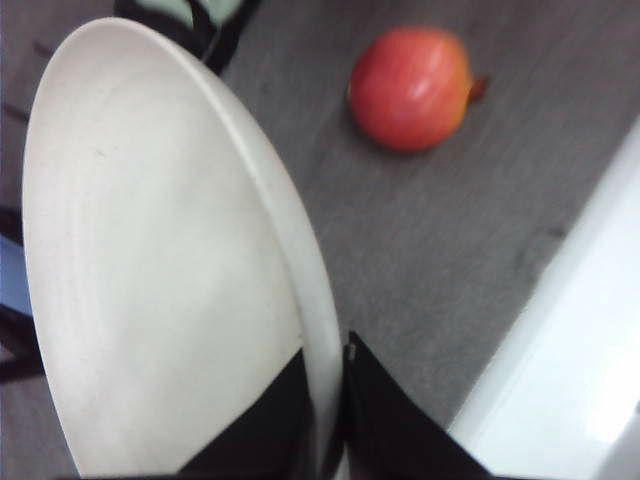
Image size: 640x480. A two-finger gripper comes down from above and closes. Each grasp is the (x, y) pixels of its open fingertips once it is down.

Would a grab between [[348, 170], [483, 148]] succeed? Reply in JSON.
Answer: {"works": false, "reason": "misses"}

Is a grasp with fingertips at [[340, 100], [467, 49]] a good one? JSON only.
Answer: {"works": true}

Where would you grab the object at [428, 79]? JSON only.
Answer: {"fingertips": [[345, 116], [474, 71]]}

